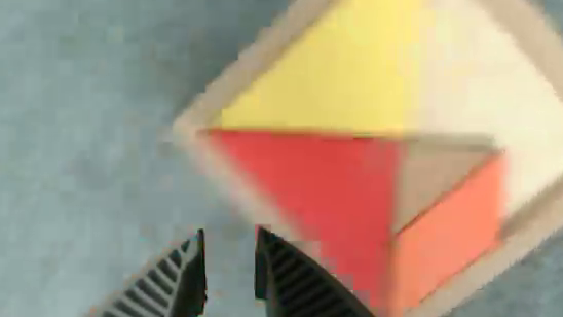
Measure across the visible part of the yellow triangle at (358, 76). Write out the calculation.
Real size ≈ 4.5 cm
Edge pixels: (310, 27), (405, 124)
Size in pixels = √((405 − 310)² + (124 − 27)²) = 136 px
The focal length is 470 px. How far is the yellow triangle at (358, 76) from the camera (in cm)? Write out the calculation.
Depth = focal length × real size / size in pixels = 470 × 4.5 / 136 = 15.6 cm
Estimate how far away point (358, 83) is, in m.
0.154
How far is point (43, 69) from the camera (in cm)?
16.7
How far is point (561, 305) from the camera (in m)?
0.179
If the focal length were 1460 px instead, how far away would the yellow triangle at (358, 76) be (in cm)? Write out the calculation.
Depth = focal length × real size / size in pixels = 1460 × 4.5 / 136 = 48.3 cm
